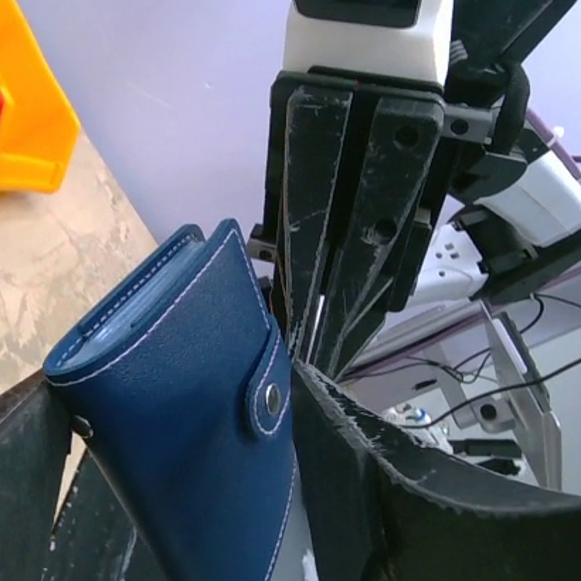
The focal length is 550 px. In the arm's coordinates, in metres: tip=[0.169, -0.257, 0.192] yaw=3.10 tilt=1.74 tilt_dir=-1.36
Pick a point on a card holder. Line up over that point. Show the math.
Card holder: pixel (189, 422)
Going straight down, the gripper lands at: (179, 374)
Offset right in the image ≈ 0.005 m
Offset up in the image ≈ -0.014 m
Image right, in the arm's axes = (cos(yaw), sin(yaw)) = (cos(3.10), sin(3.10)) = (-0.999, 0.042)
Image up, in the arm's axes = (-sin(yaw), cos(yaw)) = (-0.042, -0.999)
Move = offset right · image right + offset up · image up = 0.005 · (-0.999, 0.042) + (-0.014) · (-0.042, -0.999) = (-0.004, 0.014) m
Target = tip + move = (0.169, -0.257) + (-0.004, 0.014) = (0.165, -0.243) m
Distance to move = √((-0.004)² + 0.014²) = 0.015 m
Lined up before the move (within 0.02 m)? 0.015 < 0.02, so yes
